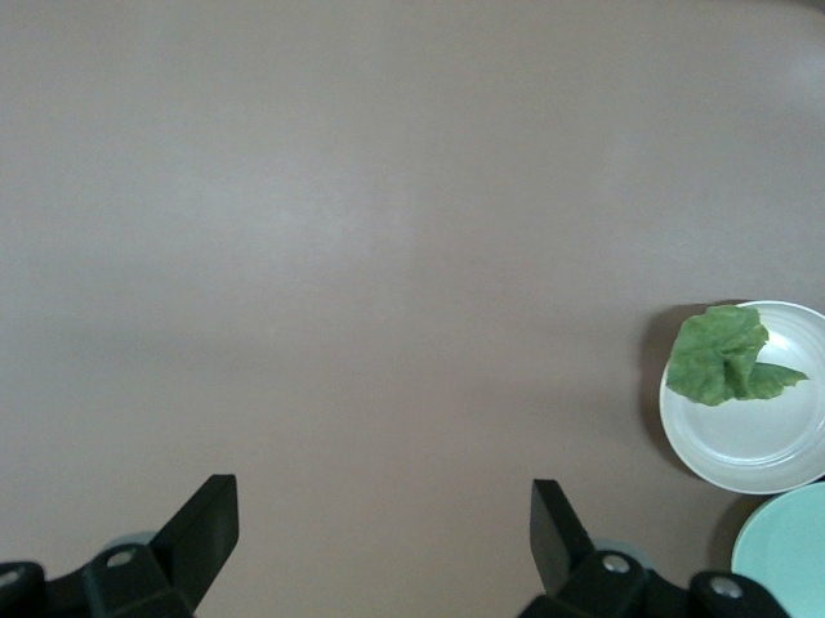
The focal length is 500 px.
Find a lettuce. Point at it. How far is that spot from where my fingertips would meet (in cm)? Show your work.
Where the fingertips would meet: at (385, 503), depth ≈ 16.4 cm
Lettuce: at (722, 359), depth ≈ 50.2 cm
Ahead = object depth - fingertip depth = 50.2 - 16.4 = 33.8 cm
Right of the fingertips ≈ 32.0 cm
Down from the fingertips ≈ -1.6 cm
Total distance = √(ahead² + right² + down²) = √(33.8² + 32.0² + (-1.6)²) = 46.6 cm
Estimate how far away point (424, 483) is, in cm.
55.7
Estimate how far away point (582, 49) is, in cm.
50.2
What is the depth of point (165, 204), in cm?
55.5
